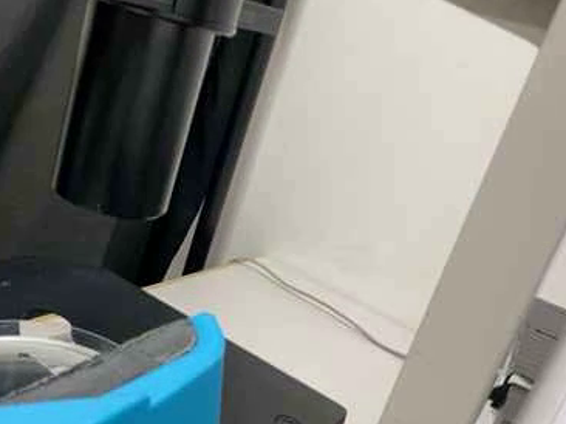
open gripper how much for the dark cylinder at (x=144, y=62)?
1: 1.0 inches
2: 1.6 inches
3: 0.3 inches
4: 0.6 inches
2
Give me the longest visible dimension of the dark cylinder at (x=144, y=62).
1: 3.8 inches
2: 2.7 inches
2
